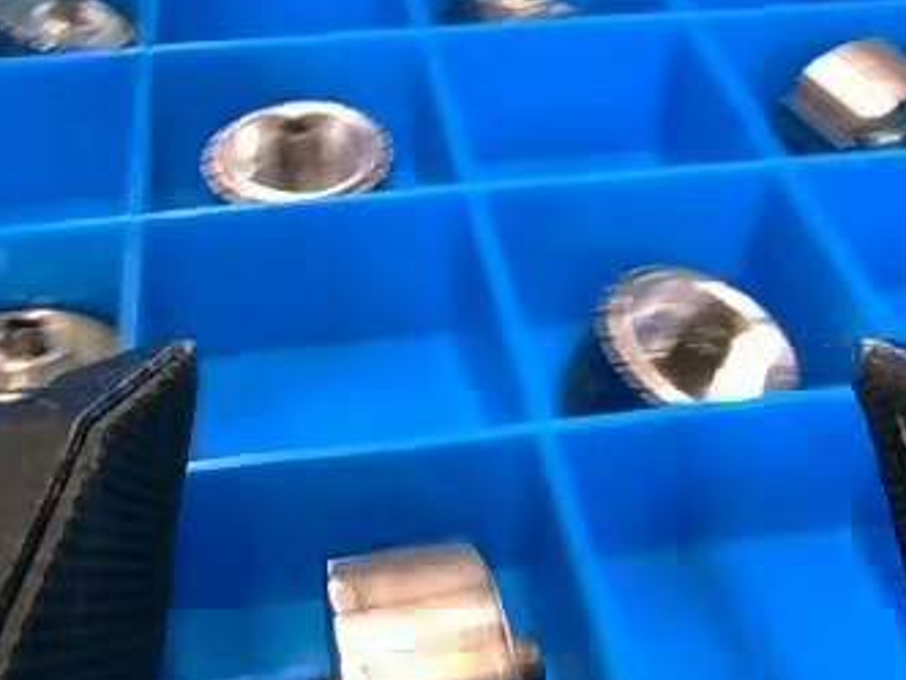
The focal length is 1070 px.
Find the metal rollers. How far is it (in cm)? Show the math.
Position in the image: (293, 154)
Edge pixels: (203, 152), (391, 152)
Span in pixels = 391 − 203 = 188 px
True span ≈ 3.5 cm
Depth = focal length × true span ÷ span in pixels = 1070 × 3.5 ÷ 188 = 19.9 cm
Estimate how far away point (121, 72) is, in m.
0.201
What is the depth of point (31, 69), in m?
0.198
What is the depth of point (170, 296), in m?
0.176
